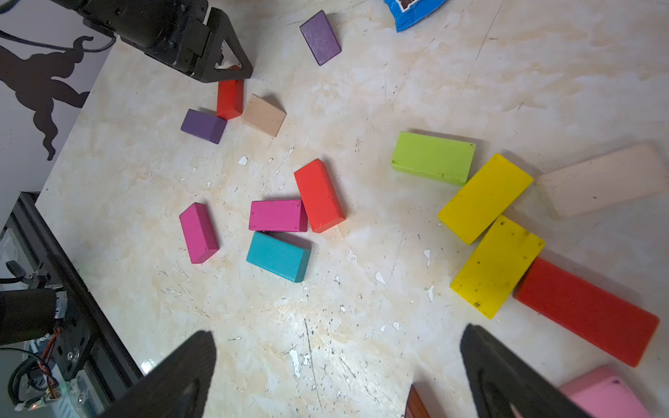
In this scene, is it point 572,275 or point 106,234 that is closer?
point 572,275

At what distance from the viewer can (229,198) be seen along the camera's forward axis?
11.94 inches

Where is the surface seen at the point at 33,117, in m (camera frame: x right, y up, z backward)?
(-0.588, 0.166, -0.498)

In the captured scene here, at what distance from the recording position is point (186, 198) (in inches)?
13.09

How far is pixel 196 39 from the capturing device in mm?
239

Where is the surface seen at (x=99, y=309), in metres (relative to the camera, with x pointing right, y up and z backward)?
(-0.328, -0.130, -0.369)

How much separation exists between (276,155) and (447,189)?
18.0 centimetres

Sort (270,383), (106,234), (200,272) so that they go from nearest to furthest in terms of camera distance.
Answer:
(270,383), (200,272), (106,234)

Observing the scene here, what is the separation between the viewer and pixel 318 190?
9.52 inches

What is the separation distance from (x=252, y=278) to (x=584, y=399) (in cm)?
26.2

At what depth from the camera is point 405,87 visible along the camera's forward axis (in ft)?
0.78

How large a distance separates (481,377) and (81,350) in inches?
18.40

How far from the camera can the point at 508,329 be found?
0.596 feet

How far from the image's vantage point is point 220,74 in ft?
0.91

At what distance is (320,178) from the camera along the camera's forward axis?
243mm

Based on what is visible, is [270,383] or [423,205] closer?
[423,205]

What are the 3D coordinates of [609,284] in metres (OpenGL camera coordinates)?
(0.175, -0.044, -0.164)

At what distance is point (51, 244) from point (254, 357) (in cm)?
44.8

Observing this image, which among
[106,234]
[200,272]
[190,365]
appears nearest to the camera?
[190,365]

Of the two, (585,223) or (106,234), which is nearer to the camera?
(585,223)

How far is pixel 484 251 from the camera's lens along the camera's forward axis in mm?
181

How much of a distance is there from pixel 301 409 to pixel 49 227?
544mm

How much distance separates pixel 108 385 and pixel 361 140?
41.0cm
